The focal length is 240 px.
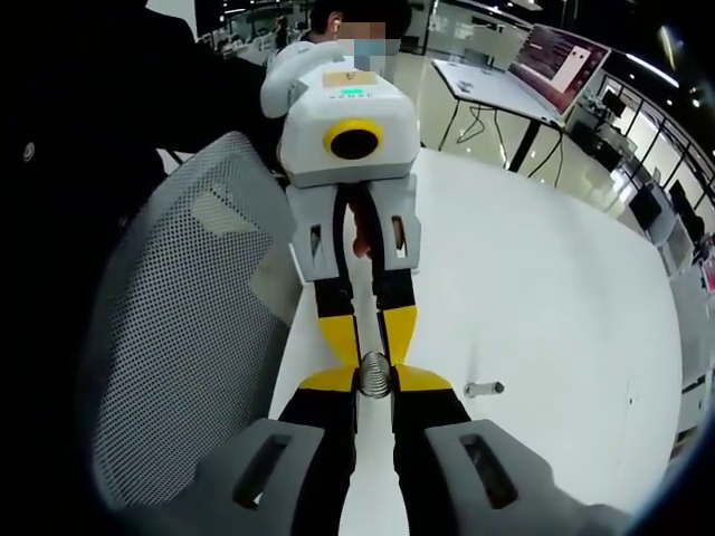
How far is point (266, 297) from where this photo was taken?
24.1cm

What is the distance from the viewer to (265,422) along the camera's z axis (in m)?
0.056

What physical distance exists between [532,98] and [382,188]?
0.545 meters

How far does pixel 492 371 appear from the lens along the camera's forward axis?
217 mm

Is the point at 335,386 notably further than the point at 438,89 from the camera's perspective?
No

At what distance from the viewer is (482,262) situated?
29.2cm

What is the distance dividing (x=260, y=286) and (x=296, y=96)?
0.633 ft

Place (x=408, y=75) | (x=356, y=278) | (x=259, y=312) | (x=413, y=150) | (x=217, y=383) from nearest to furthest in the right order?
1. (x=413, y=150)
2. (x=217, y=383)
3. (x=259, y=312)
4. (x=356, y=278)
5. (x=408, y=75)

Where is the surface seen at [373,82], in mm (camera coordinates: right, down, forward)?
(3, -84, 85)

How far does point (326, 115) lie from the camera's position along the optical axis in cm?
8.3

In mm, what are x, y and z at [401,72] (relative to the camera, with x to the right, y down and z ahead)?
(544, -3009, 2765)

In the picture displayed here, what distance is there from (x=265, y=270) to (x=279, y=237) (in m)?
0.043

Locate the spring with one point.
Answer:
(377, 374)

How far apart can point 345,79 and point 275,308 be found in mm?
236

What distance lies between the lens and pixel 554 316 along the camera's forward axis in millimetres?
251

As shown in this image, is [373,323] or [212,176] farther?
[373,323]

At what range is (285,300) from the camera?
0.268 metres

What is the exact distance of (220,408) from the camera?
168mm
